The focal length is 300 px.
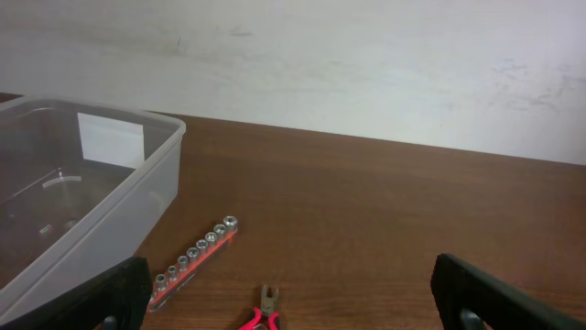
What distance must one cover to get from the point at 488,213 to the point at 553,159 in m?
0.425

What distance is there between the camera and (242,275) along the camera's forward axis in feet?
0.963

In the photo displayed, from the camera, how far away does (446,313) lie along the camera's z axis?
8.8 cm

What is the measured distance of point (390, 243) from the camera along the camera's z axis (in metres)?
0.371

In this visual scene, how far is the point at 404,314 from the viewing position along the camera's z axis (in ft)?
0.935

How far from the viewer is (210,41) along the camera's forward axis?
0.540 m

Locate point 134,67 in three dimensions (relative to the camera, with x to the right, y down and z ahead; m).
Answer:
(-0.299, -0.185, 0.554)

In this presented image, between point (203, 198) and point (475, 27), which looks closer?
point (203, 198)

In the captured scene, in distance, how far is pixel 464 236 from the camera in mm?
407

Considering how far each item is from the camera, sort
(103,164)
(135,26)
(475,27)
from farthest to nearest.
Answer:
(475,27), (135,26), (103,164)

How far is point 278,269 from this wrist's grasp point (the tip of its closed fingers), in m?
0.224

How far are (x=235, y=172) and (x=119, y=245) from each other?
0.704 feet

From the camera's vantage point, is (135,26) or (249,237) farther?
(135,26)

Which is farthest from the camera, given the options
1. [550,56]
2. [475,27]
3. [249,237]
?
[550,56]

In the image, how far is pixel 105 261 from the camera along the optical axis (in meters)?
0.236

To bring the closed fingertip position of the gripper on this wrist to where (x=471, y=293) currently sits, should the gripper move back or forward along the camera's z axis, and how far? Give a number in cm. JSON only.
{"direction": "back", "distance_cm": 1.9}

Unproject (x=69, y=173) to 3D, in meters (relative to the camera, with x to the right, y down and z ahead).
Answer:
(-0.292, 0.010, 0.382)

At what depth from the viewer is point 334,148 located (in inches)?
22.97

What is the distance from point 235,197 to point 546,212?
0.521 m

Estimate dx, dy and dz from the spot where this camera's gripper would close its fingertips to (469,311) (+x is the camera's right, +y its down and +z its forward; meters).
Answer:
(0.048, 0.005, -0.016)

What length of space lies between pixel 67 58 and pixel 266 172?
0.434 metres

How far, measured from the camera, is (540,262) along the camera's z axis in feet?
1.265

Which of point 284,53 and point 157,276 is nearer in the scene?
point 157,276

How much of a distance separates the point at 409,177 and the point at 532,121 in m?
0.381

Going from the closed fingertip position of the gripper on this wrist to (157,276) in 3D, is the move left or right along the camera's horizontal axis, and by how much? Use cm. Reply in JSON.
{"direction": "left", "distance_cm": 12.2}

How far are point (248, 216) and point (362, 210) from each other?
0.162m

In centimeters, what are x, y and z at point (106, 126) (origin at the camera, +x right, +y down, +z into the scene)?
(-22.7, -4.7, 35.8)
